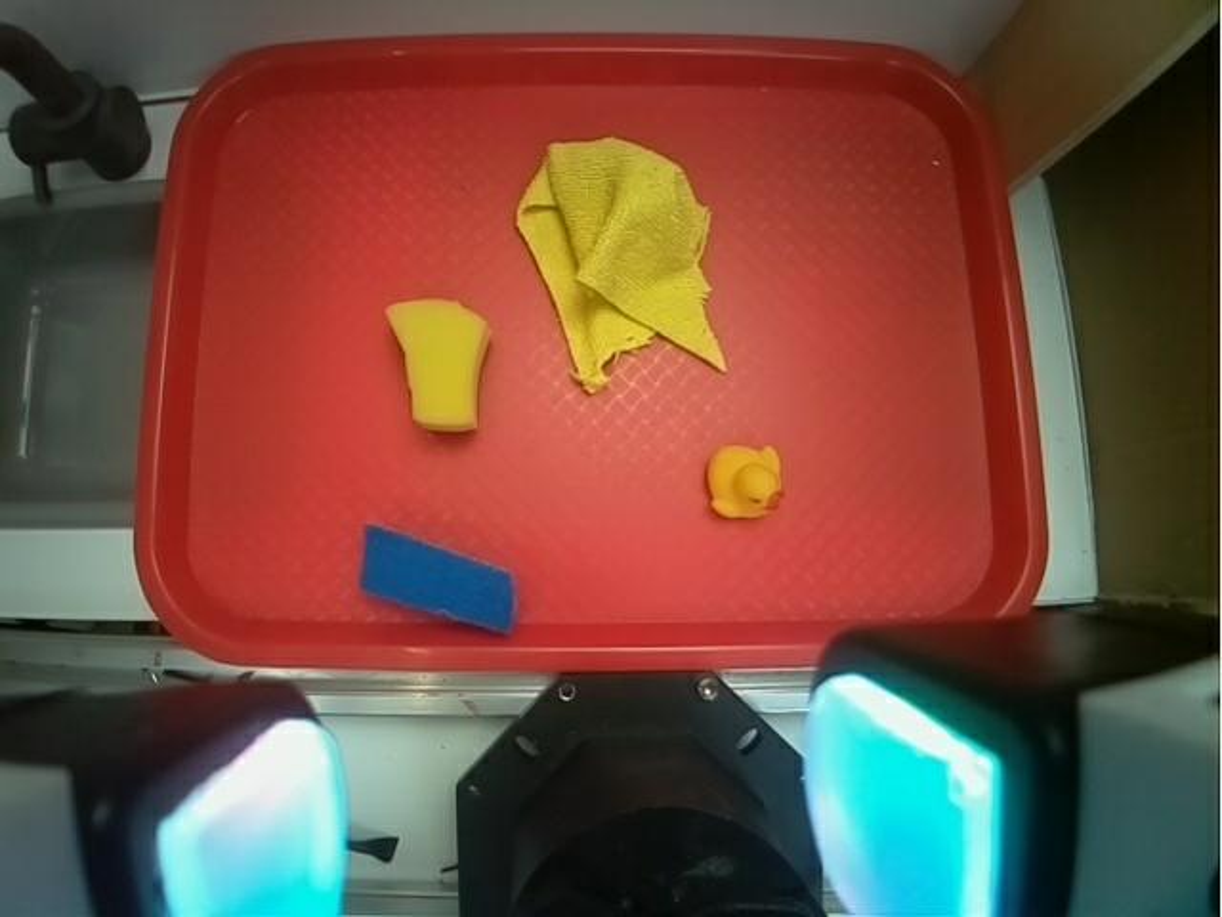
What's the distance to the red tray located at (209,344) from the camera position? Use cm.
29.3 centimetres

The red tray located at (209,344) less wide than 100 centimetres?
yes

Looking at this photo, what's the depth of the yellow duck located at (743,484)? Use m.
0.266 metres

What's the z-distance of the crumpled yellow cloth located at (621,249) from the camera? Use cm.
26.9 centimetres

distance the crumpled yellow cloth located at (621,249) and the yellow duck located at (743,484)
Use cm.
11.3 centimetres

